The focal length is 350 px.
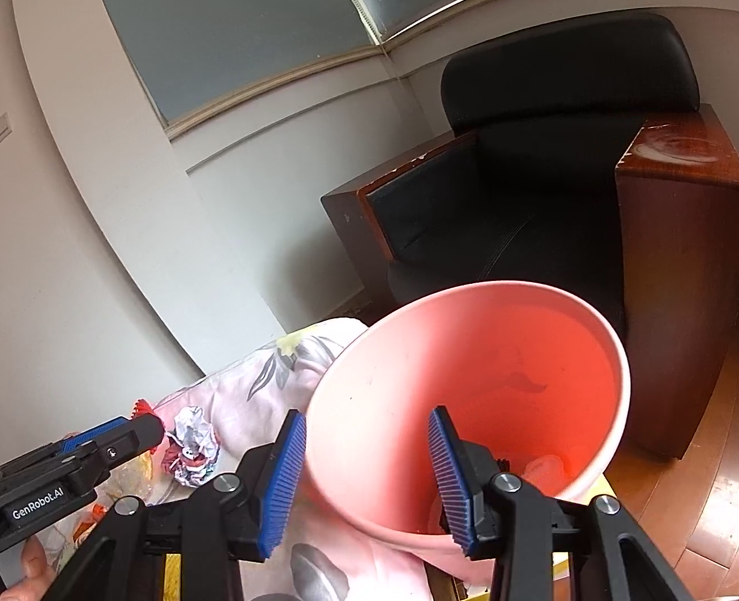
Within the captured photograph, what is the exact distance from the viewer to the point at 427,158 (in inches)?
33.41

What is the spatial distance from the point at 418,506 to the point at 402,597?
0.142 meters

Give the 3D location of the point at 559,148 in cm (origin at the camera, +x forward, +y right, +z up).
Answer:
(73.8, 48.4, 39.8)

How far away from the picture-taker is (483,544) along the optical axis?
6.1cm

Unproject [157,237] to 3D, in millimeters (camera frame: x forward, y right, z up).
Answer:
(789, -557, 177)

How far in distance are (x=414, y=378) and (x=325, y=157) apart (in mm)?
1126

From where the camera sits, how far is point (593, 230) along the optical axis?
57.6cm

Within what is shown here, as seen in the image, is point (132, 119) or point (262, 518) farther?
point (132, 119)

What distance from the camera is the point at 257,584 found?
0.560 ft

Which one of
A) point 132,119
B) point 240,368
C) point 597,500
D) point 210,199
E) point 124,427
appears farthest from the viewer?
point 210,199

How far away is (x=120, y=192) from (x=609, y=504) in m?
1.016

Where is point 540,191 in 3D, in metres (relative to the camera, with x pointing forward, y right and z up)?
(0.824, 0.455, 0.300)

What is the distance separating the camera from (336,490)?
0.191 m

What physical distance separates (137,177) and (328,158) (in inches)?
28.31

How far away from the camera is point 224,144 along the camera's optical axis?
1.011 m

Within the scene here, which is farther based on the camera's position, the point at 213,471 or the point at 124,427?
the point at 213,471

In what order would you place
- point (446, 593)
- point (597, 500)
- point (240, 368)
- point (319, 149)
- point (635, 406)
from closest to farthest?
point (597, 500), point (446, 593), point (240, 368), point (635, 406), point (319, 149)

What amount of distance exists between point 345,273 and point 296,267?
21.0cm

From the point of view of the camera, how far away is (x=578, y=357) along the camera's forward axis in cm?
23.4

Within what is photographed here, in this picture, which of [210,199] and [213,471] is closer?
[213,471]

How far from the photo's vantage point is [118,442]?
4.95 inches

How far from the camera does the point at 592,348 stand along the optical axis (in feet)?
0.688

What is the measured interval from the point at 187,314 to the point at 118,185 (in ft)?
1.361
